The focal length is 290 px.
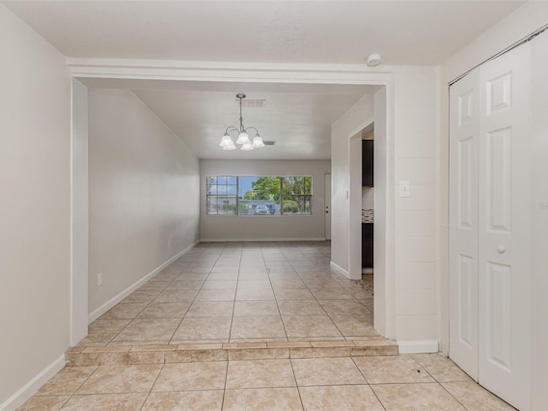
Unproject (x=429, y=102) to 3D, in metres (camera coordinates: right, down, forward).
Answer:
(1.25, -0.82, 2.39)

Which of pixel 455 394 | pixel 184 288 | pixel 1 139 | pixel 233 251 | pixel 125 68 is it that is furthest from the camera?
pixel 233 251

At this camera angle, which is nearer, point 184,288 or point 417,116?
point 417,116

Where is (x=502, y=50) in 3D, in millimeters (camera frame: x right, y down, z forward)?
(1369, -930, 1805)

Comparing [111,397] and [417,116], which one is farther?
[417,116]

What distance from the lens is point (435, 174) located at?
2382 millimetres

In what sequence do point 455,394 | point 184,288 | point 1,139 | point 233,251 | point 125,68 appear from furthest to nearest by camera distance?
point 233,251 > point 184,288 > point 125,68 > point 455,394 > point 1,139

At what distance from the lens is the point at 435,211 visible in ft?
7.84

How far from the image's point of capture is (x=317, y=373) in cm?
205

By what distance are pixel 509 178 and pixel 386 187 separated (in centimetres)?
79

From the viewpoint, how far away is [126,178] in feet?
11.2

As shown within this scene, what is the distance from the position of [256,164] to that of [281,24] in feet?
23.3

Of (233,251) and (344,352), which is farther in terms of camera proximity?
(233,251)

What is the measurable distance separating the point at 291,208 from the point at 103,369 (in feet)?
24.1

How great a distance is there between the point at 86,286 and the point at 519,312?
3.02 metres

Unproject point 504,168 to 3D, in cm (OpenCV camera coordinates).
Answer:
(137, -22, 179)

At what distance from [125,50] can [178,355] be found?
7.45ft

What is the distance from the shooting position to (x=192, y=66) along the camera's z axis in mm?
2261

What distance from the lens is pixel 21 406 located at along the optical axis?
5.47 ft

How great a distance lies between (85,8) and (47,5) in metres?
0.20

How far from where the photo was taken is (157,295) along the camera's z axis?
3.48m

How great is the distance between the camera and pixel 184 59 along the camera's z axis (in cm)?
223

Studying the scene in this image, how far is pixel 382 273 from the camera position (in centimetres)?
245
